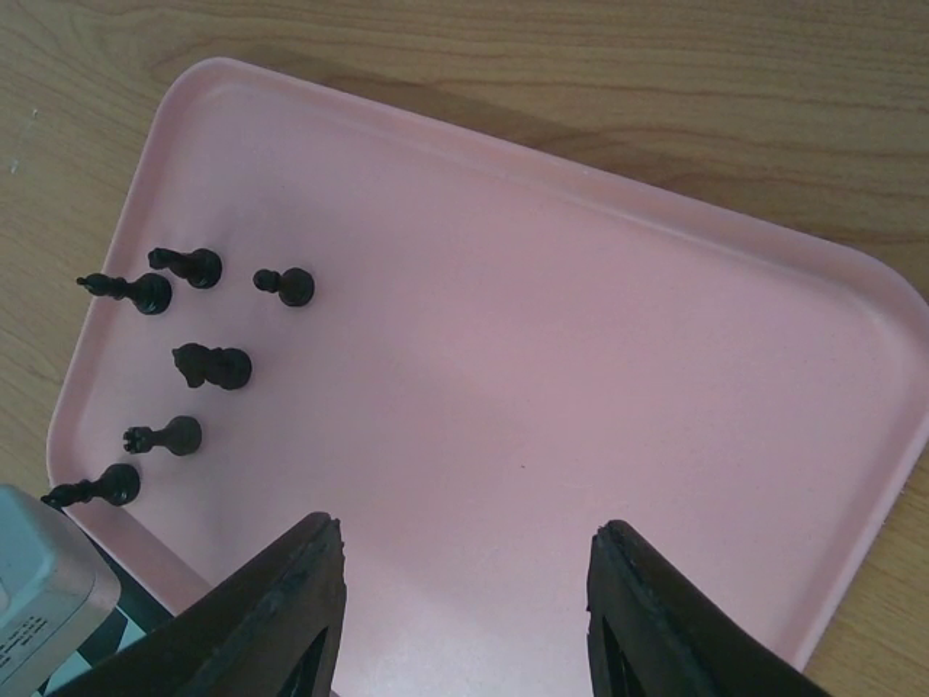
> State the lateral offset of the tray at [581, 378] with respect to the gripper tips. Measure in centimetres. Leave out the unit. Use signs: + is right.
+3.5
> Depth to the tray, please. Measure in centimetres. Leave out the unit.
18.3
